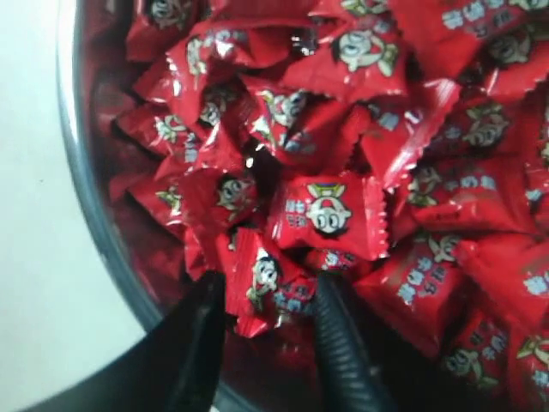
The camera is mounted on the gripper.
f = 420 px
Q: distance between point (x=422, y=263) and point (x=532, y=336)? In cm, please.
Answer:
Around 3.3 centimeters.
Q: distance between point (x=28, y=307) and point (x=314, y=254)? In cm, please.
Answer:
Around 15.8 centimeters.
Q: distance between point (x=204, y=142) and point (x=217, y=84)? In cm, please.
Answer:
Around 2.3 centimeters.
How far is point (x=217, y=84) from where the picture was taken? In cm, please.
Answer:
Around 13.3 centimeters.
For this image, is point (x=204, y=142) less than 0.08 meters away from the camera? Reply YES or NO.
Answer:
NO.
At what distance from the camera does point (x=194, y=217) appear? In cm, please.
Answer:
Around 14.4 centimeters.
